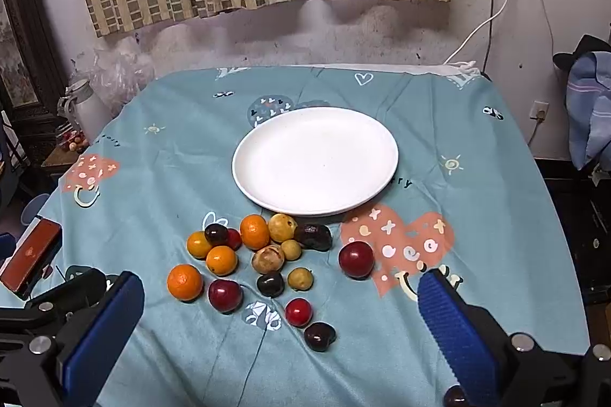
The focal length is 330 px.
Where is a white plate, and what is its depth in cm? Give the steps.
Position in the image: (312, 162)
Edge pixels: (232, 161), (397, 161)
Size in pixels = 397 - 232 = 165 px
True size ~ 25.8 cm
Distance from the camera = focal length * true size / size in pixels = 330 * 25.8 / 165 = 51.6 cm
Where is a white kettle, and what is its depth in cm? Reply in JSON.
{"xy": [78, 106], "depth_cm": 105.2}
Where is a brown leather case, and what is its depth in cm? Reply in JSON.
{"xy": [43, 237], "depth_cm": 47.1}
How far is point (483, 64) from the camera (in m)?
1.057
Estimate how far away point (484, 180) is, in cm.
43.4
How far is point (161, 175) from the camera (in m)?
0.574
